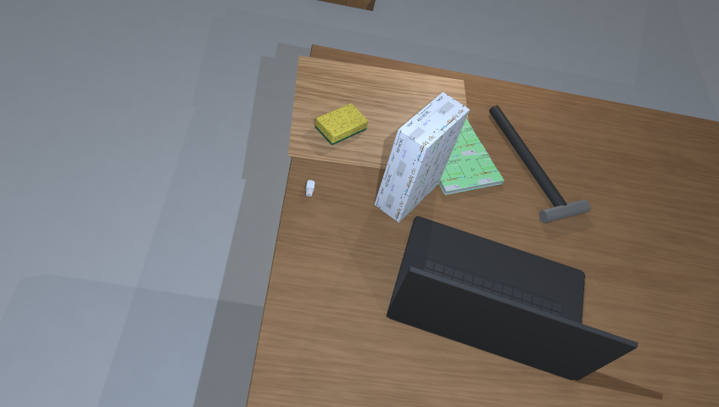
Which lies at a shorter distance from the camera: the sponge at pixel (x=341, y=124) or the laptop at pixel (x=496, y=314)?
the laptop
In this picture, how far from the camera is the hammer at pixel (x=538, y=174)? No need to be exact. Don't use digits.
one hundred forty-four centimetres
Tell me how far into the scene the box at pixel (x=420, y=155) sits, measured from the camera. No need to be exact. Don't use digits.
one hundred seventeen centimetres
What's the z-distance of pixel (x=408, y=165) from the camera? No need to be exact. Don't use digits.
one hundred twenty-one centimetres
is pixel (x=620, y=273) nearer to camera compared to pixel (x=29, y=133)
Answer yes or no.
yes
